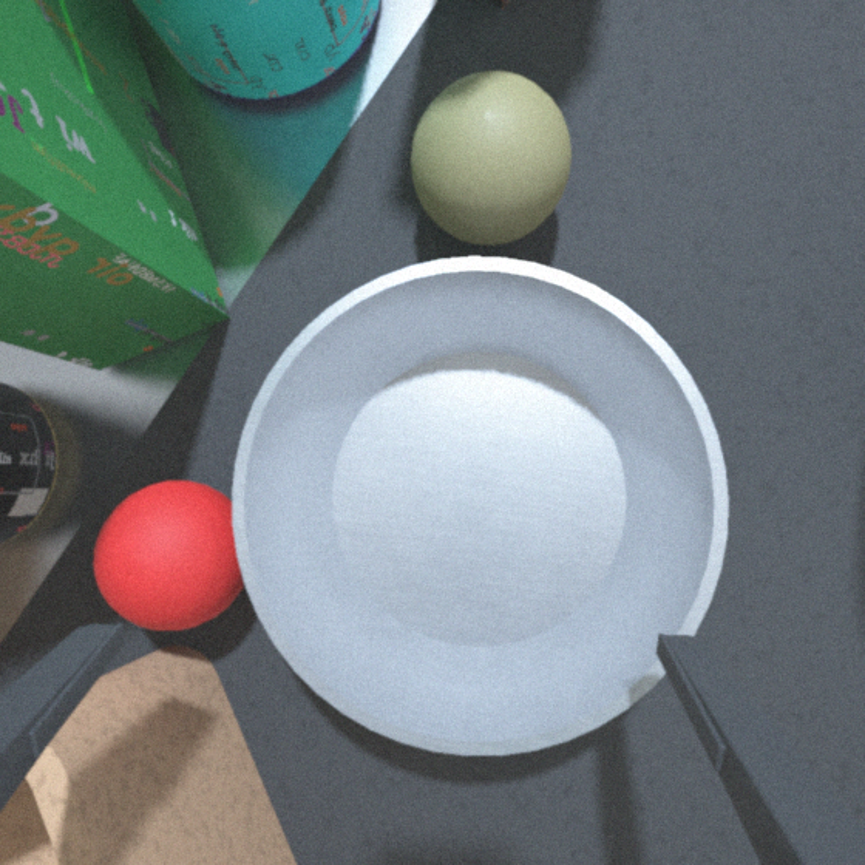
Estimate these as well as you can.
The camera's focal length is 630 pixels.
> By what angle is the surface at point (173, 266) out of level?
90 deg
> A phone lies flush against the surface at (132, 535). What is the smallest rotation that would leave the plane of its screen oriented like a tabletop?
21 deg
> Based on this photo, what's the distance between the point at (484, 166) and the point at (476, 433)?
0.072 metres
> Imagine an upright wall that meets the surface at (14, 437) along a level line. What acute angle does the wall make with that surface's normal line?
90 deg
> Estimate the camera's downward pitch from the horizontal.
82 deg
